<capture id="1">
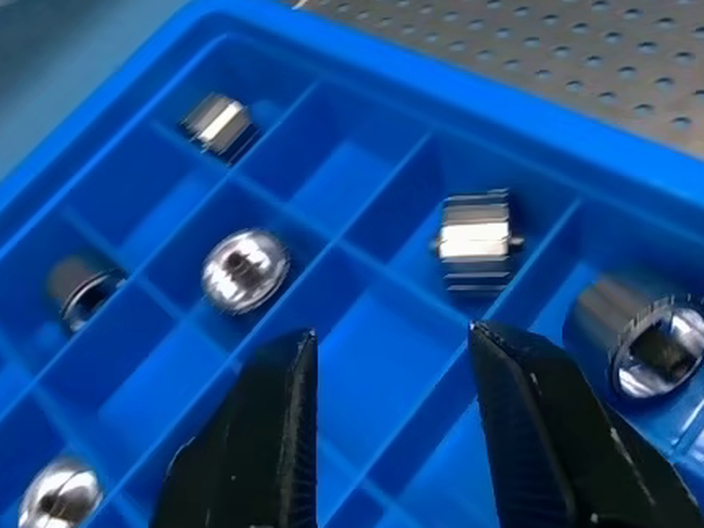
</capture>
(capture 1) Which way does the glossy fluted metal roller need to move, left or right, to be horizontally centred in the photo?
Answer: Left.
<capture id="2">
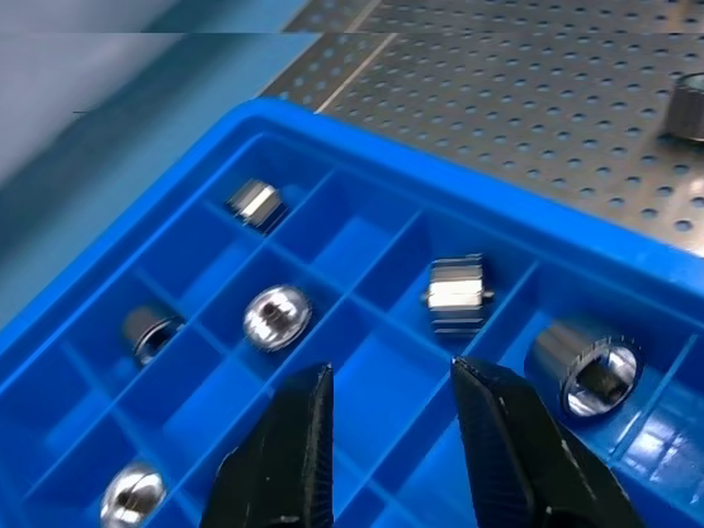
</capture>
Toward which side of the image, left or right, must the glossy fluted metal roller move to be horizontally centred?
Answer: Left.
